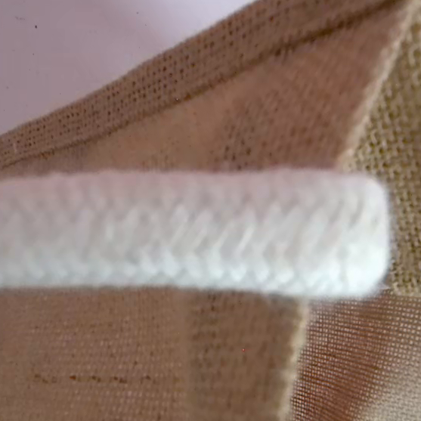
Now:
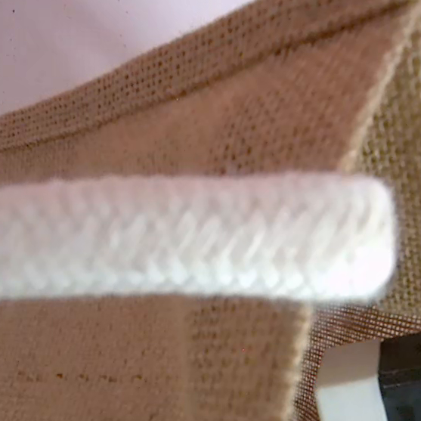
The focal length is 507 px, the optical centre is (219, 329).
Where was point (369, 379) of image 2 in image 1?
moved
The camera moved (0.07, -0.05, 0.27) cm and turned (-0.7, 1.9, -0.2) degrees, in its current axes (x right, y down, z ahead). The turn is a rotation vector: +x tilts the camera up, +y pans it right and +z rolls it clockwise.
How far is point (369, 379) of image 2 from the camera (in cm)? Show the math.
Match in image 1: it moved, so can't triangulate
Depth: about 15.5 cm
